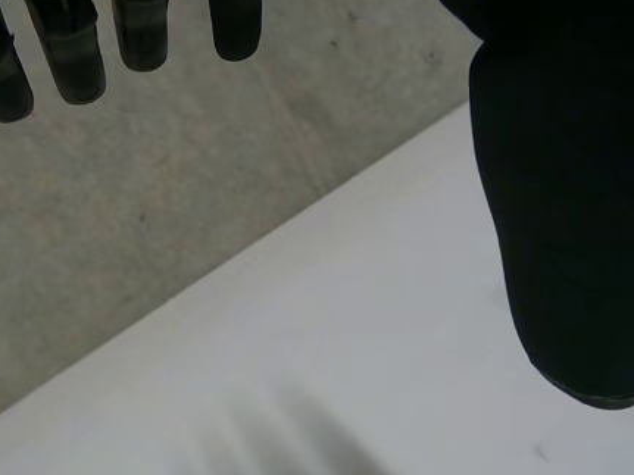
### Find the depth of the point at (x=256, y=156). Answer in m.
It's 0.700 m away.

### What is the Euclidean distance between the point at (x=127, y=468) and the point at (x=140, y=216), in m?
It's about 0.355 m.

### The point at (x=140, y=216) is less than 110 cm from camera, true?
yes

